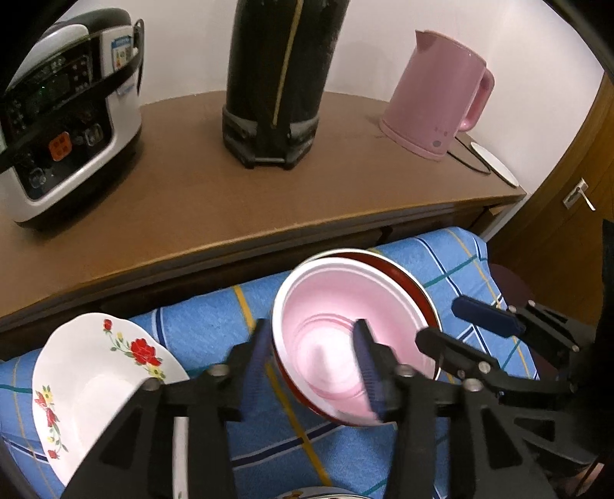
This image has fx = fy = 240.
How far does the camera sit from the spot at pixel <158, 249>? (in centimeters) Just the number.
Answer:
14.7
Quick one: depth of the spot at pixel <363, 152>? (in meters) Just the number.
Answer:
0.279
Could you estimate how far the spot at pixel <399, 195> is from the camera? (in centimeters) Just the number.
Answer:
24.1
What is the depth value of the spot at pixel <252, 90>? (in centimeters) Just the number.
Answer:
15.4
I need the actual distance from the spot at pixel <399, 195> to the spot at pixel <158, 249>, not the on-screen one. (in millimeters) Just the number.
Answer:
239
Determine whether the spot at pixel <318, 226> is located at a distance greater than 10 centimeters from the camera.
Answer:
Yes.
